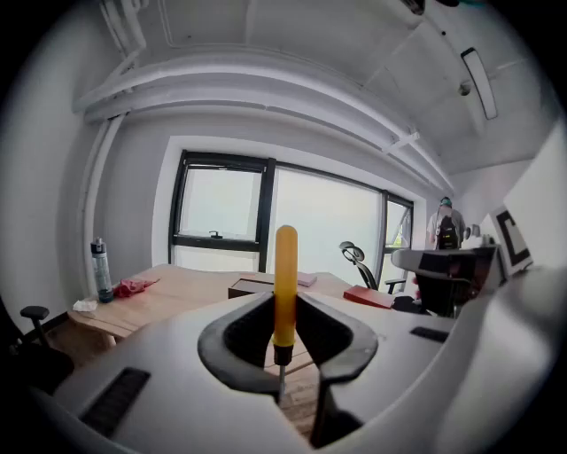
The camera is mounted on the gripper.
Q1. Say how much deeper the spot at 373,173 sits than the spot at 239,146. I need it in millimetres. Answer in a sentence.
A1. I'd say 219 mm.

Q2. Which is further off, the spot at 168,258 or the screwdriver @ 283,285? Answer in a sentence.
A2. It would be the spot at 168,258.

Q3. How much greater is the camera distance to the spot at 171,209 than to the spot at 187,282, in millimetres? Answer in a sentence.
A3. The spot at 171,209 is 411 mm farther back.

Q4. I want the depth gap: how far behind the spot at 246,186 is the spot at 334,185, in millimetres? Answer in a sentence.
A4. Depth difference is 257 mm.

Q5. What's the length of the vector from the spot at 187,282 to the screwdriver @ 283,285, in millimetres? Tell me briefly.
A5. Around 817 mm.

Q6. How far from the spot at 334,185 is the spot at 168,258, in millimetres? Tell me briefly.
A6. Straight line: 1990 mm.

